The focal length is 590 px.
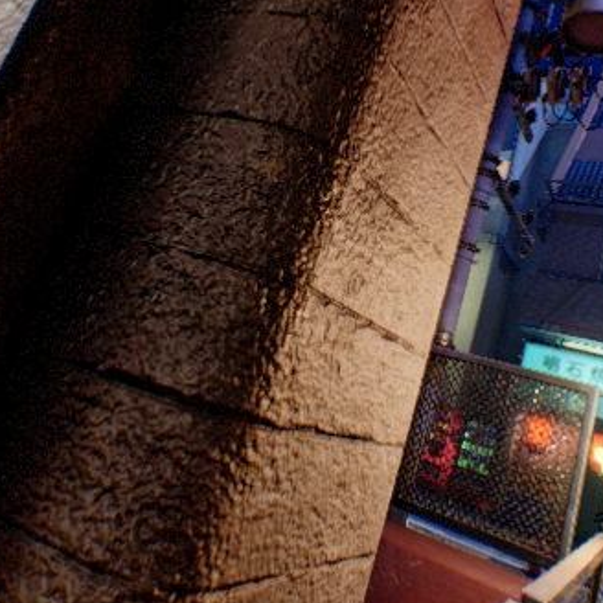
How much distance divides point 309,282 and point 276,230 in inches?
7.1

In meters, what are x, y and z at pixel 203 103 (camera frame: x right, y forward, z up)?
(-0.30, 1.78, 0.62)

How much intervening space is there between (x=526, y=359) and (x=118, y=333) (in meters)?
13.4

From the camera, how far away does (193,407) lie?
1585mm

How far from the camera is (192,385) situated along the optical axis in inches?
62.7

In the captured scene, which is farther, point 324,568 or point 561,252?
point 561,252

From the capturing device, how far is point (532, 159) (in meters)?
18.4

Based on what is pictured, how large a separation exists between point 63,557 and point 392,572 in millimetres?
2669

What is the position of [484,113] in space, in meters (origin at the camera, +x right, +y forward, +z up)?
(0.87, 2.61, 0.89)

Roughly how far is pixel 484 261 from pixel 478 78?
49.1 ft

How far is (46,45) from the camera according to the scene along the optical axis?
5.69 feet

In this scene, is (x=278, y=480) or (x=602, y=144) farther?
(x=602, y=144)

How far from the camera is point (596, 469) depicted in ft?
41.1

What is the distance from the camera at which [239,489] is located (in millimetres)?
1639

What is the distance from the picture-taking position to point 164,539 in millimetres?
1555

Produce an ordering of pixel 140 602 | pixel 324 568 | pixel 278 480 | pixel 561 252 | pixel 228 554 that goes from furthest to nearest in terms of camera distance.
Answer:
pixel 561 252 > pixel 324 568 > pixel 278 480 > pixel 228 554 > pixel 140 602

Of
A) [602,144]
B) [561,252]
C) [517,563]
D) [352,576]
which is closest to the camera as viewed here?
[352,576]

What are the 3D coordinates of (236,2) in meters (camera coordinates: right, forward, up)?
(-0.21, 1.84, 0.98)

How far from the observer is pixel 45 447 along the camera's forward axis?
5.59ft

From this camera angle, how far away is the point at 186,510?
1.57 m

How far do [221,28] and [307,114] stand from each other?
471 mm

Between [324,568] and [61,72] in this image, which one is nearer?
[61,72]

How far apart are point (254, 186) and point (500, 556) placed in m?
11.2
